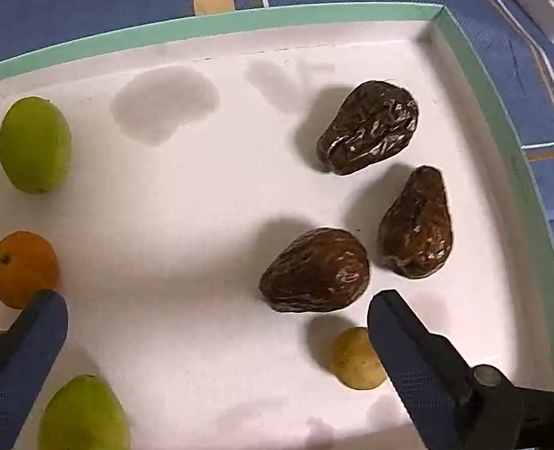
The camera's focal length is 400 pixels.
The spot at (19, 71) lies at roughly 0.184 m from the camera.
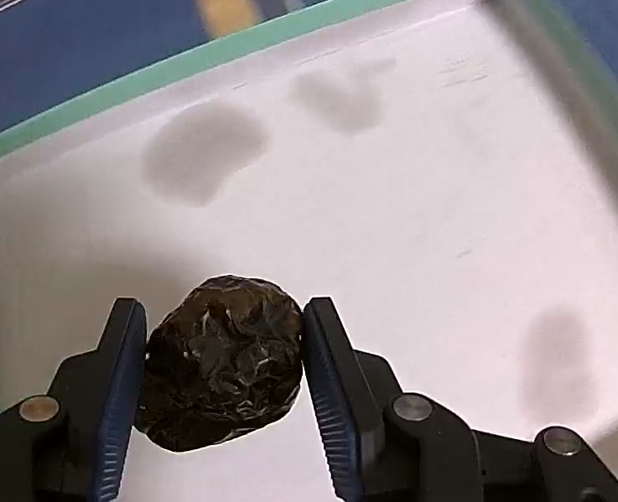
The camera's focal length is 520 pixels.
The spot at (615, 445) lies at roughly 0.170 m from the camera.
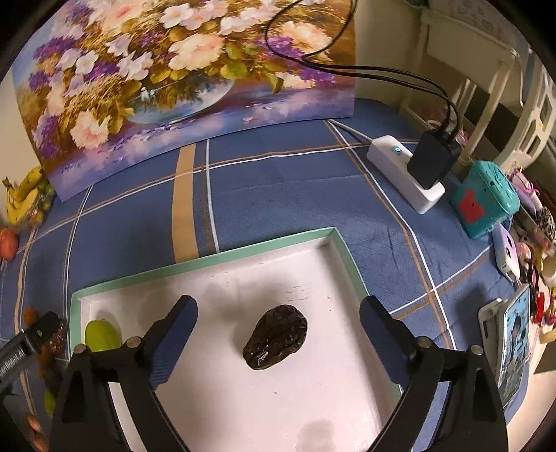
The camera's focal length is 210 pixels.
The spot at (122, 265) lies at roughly 0.193 m from the camera.
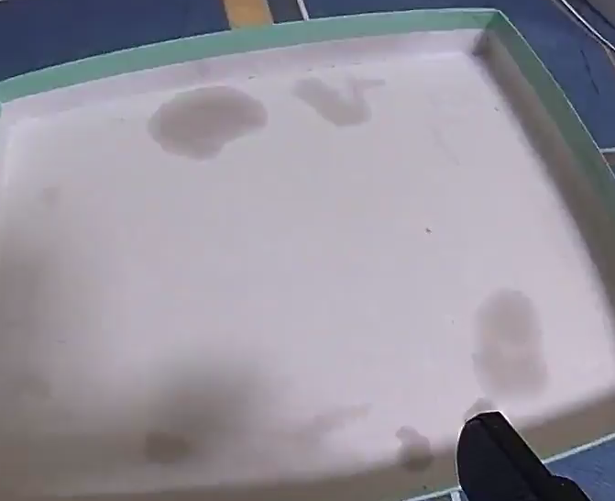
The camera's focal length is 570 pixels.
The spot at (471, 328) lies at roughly 0.224 m from the camera.
